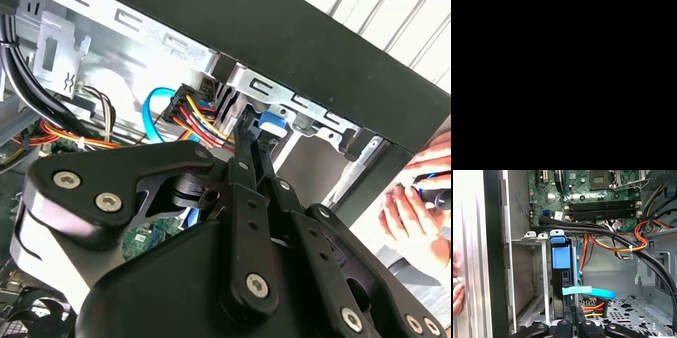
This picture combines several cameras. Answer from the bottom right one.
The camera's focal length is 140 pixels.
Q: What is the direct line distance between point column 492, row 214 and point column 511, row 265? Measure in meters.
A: 0.064 meters
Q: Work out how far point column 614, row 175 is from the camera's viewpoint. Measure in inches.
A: 11.6 inches
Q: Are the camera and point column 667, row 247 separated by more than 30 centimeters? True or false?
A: false
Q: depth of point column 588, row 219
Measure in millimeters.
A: 302 millimeters
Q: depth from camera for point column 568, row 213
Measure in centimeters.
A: 29.5 centimeters
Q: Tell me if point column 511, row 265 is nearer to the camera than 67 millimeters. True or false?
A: false
